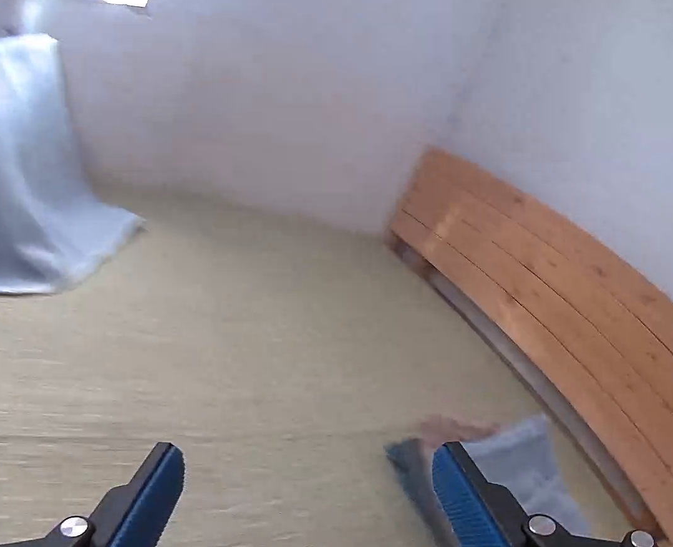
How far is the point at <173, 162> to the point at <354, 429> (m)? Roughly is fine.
0.99
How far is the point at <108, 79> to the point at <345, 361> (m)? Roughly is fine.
1.04
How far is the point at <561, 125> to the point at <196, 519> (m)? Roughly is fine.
1.46
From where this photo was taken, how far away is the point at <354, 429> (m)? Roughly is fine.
0.57
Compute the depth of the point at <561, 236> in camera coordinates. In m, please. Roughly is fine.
1.04
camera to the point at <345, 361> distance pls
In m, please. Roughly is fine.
0.73
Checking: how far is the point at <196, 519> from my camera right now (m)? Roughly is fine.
0.34
